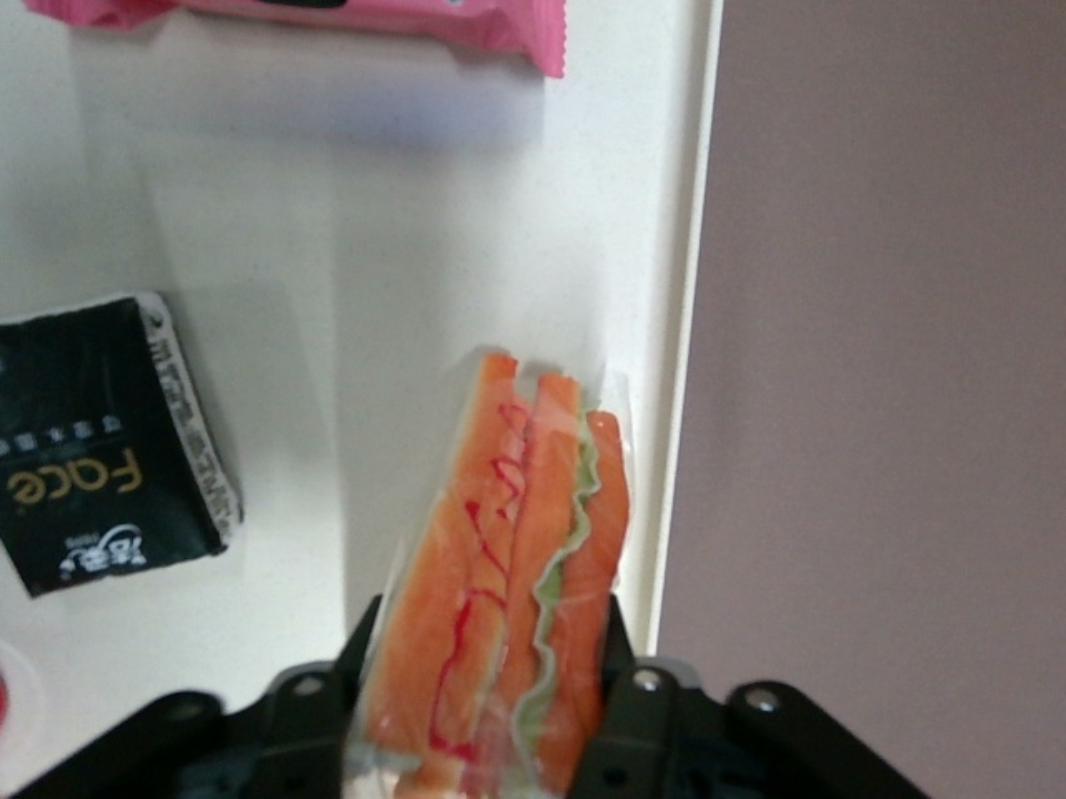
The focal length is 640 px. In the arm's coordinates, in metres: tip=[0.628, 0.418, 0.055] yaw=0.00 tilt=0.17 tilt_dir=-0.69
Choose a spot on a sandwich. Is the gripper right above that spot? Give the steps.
Sandwich: at (508, 568)
Going straight down, the gripper lands at: (500, 620)
Error right in the image: about 0.001 m
Error up in the image: about 0.022 m
Image right, in the arm's axes = (cos(yaw), sin(yaw)) = (cos(0.00), sin(0.00)) = (1.000, 0.000)
Image up, in the arm's axes = (-sin(yaw), cos(yaw)) = (0.000, 1.000)
Move = error right * image right + error up * image up = 0.001 * (1.000, 0.000) + 0.022 * (0.000, 1.000) = (0.001, 0.022) m
Target = tip + move = (0.628, 0.418) + (0.001, 0.022) = (0.629, 0.440) m
Length of the move = sqrt(0.001^2 + 0.022^2) = 0.022 m
Lined up (within 0.02 m)? 0.022 >= 0.02, so no
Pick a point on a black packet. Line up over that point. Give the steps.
Black packet: at (100, 443)
Going straight down, the gripper lands at: (500, 620)
Error right in the image: about -0.098 m
Error up in the image: about 0.041 m
Image right, in the arm's axes = (cos(yaw), sin(yaw)) = (cos(0.00), sin(0.00)) = (1.000, 0.000)
Image up, in the arm's axes = (-sin(yaw), cos(yaw)) = (0.000, 1.000)
Move = error right * image right + error up * image up = -0.098 * (1.000, 0.000) + 0.041 * (0.000, 1.000) = (-0.098, 0.041) m
Target = tip + move = (0.628, 0.418) + (-0.098, 0.041) = (0.530, 0.459) m
Length of the move = sqrt((-0.098)^2 + 0.041^2) = 0.106 m
Lined up before moving (within 0.02 m)? 0.106 >= 0.02, so no
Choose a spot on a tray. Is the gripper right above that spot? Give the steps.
Tray: at (333, 250)
Going straight down, the gripper lands at: (500, 620)
Error right in the image: about -0.041 m
Error up in the image: about 0.087 m
Image right, in the arm's axes = (cos(yaw), sin(yaw)) = (cos(0.00), sin(0.00)) = (1.000, 0.000)
Image up, in the arm's axes = (-sin(yaw), cos(yaw)) = (0.000, 1.000)
Move = error right * image right + error up * image up = -0.041 * (1.000, 0.000) + 0.087 * (0.000, 1.000) = (-0.041, 0.087) m
Target = tip + move = (0.628, 0.418) + (-0.041, 0.087) = (0.587, 0.505) m
Length of the move = sqrt((-0.041)^2 + 0.087^2) = 0.096 m
Lined up (within 0.02 m)? 0.096 >= 0.02, so no
